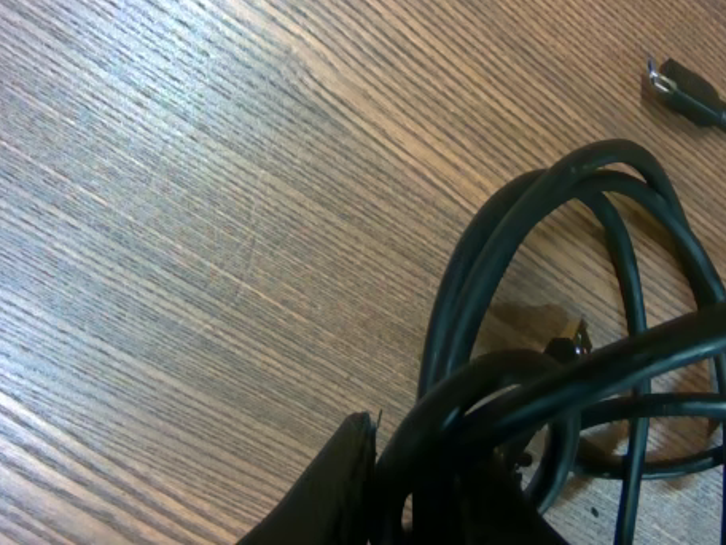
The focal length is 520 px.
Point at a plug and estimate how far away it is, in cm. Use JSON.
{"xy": [685, 91], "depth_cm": 16.5}
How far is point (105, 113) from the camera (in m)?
0.144
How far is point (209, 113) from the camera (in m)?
0.148
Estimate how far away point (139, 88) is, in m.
0.145
